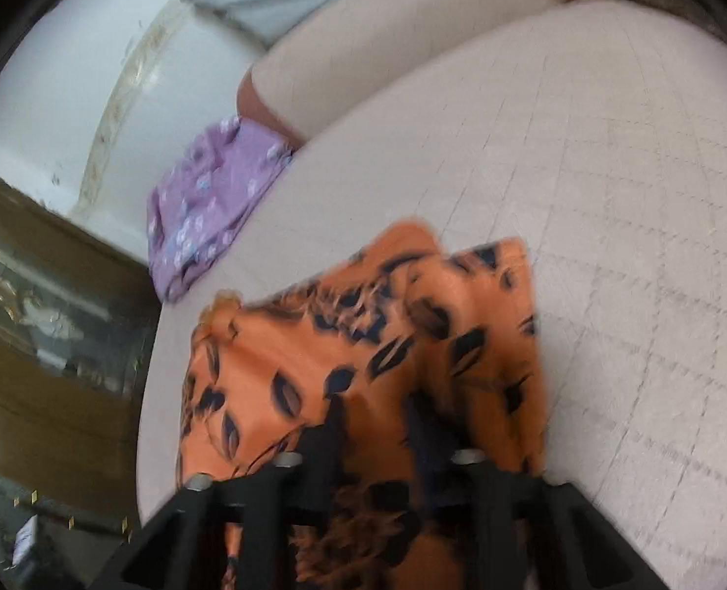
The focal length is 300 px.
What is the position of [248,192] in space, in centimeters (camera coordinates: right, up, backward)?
(-21.7, 19.5, -52.0)

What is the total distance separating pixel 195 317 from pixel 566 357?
50.7 cm

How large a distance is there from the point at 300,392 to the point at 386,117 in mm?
362

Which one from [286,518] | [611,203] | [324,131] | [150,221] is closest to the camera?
[286,518]

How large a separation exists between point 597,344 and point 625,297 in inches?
1.09

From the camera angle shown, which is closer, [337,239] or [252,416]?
[252,416]

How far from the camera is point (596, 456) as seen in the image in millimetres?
79

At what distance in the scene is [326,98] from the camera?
475mm

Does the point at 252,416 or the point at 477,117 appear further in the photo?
the point at 477,117

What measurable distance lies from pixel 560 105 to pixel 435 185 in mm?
138

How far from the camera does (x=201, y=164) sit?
532 millimetres

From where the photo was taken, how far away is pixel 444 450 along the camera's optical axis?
74 mm

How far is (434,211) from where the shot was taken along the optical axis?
0.682ft

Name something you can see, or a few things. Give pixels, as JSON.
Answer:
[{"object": "garment", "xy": [369, 340]}]

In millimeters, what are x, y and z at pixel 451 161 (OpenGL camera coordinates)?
(71, 112, -225)

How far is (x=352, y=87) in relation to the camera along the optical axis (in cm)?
45.7

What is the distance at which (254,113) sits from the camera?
0.514 m

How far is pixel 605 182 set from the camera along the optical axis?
0.127m
